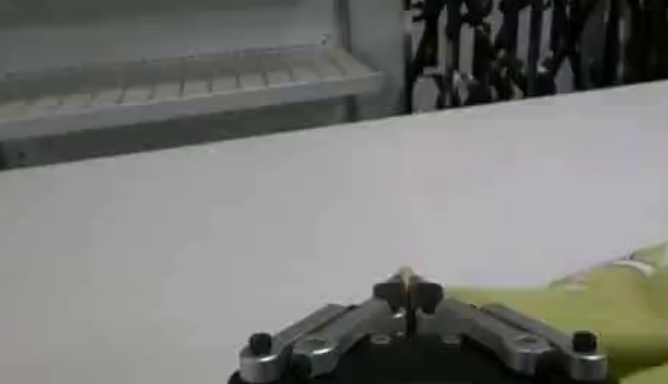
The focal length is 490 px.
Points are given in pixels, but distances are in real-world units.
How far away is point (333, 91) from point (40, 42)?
0.72m

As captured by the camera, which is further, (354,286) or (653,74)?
(653,74)

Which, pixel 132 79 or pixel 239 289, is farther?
pixel 132 79

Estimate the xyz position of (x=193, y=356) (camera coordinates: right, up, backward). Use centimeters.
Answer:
(-7.5, -8.9, -27.6)

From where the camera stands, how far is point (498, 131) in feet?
1.79

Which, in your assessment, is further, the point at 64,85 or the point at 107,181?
the point at 64,85

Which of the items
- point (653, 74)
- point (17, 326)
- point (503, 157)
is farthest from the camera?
point (653, 74)

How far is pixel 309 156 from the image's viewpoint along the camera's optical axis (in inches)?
20.26

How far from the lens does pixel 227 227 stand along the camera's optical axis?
39.7 centimetres

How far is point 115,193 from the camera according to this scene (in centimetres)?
46.7

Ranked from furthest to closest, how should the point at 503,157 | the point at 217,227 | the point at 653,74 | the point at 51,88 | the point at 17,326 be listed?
the point at 653,74 → the point at 51,88 → the point at 503,157 → the point at 217,227 → the point at 17,326

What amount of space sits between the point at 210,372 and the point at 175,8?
1159 millimetres

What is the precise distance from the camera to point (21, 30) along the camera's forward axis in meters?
1.18

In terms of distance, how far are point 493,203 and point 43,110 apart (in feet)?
2.90

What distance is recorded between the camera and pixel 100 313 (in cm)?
31.5

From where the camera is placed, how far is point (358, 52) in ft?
4.22

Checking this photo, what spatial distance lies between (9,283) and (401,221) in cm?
27.7

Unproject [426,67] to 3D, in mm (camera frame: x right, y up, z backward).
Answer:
(252, 336, -1290)

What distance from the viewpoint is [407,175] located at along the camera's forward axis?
459 mm

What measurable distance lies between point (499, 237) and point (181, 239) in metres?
0.24

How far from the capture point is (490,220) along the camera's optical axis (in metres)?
0.38

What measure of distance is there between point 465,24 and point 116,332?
104.4 centimetres

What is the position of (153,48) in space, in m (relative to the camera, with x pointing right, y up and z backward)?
(-0.449, 0.363, -1.256)
